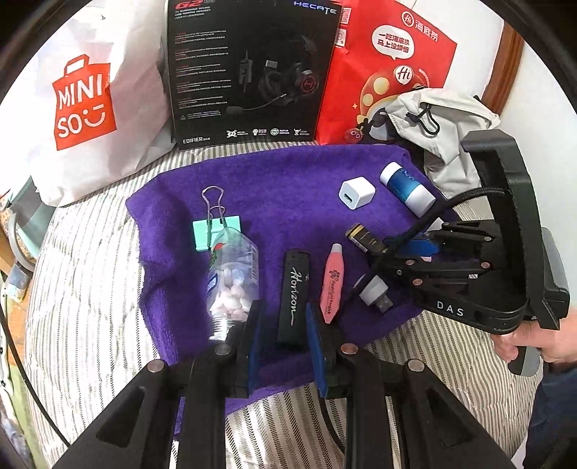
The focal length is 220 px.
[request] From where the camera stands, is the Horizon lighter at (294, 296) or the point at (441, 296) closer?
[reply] the point at (441, 296)
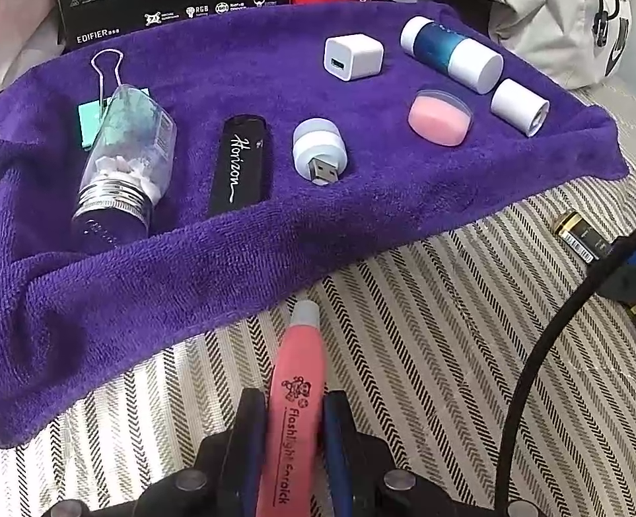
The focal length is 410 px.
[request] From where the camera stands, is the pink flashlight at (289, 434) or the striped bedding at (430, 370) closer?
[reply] the pink flashlight
